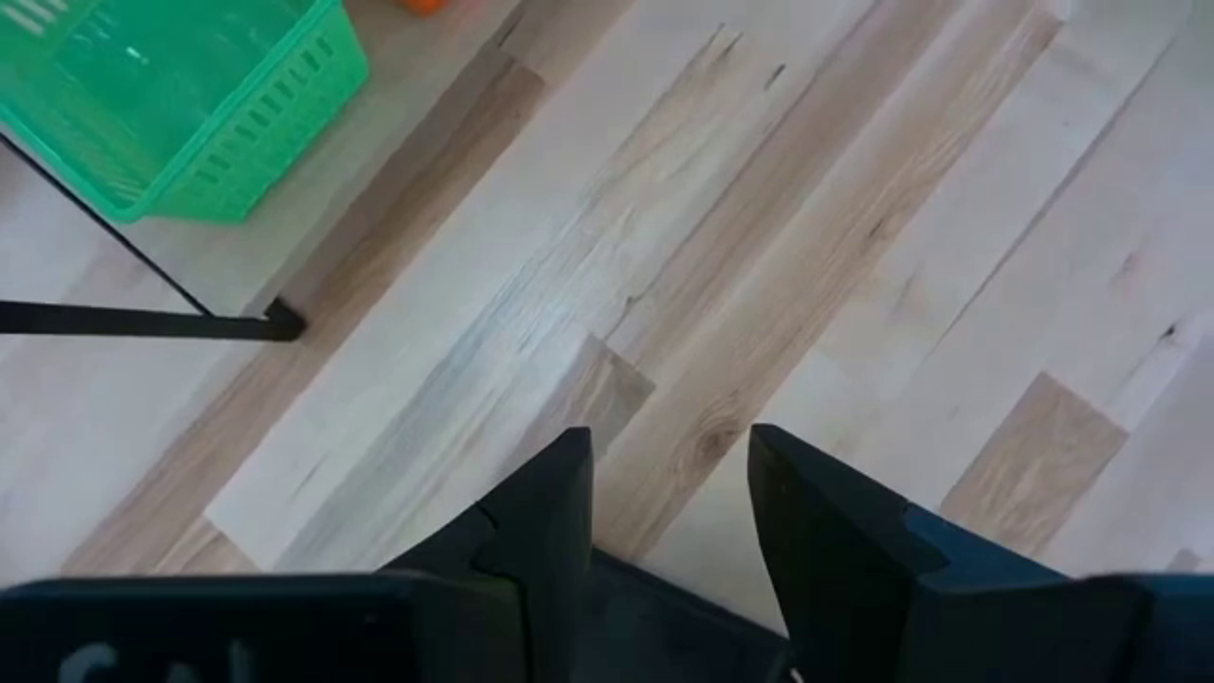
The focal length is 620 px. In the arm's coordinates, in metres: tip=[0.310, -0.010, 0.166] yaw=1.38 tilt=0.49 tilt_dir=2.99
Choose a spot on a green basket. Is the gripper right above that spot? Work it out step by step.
Green basket: pixel (175, 95)
Where the gripper would land: (647, 444)
Error right in the picture: about -0.214 m
Error up in the picture: about 0.158 m
Picture right, in the arm's axes = (cos(yaw), sin(yaw)) = (cos(1.38), sin(1.38)) = (0.190, 0.982)
Picture up, in the arm's axes = (-sin(yaw), cos(yaw)) = (-0.982, 0.190)
Move = error right * picture right + error up * picture up = -0.214 * (0.190, 0.982) + 0.158 * (-0.982, 0.190) = (-0.196, -0.180) m
New position = tip + move = (0.310, -0.010) + (-0.196, -0.180) = (0.114, -0.190) m
Distance to move = sqrt((-0.196)^2 + (-0.180)^2) = 0.266 m
Lined up (within 0.02 m)? 0.266 >= 0.02, so no
